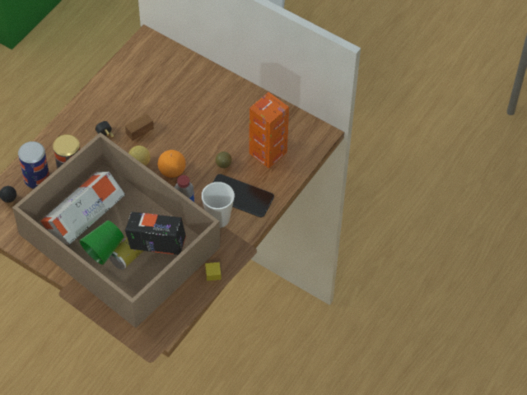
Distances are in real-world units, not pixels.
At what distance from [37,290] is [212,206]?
1121mm

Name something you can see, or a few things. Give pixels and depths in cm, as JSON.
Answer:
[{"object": "box", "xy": [268, 129], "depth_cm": 350.4}, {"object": "ball", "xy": [7, 193], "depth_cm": 353.6}]

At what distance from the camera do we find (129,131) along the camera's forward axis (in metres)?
3.657

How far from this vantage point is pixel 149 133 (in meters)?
3.695

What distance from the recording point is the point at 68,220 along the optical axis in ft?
11.284

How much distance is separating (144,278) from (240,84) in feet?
2.123

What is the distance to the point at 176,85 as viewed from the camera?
3.785 m

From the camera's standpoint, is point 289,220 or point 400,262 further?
point 400,262

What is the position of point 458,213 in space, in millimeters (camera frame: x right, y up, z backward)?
(638, -53, -4651)

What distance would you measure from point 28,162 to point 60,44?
1607 millimetres

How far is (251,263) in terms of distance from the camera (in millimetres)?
4533

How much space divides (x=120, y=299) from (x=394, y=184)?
1.621 metres

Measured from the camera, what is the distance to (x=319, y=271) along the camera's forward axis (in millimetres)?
4336

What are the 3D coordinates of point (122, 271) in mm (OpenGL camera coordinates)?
(-344, -179, -3458)

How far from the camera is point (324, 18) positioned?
16.780 feet

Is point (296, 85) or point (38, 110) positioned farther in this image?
point (38, 110)

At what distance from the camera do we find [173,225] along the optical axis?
132.40 inches

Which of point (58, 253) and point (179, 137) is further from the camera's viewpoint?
point (179, 137)
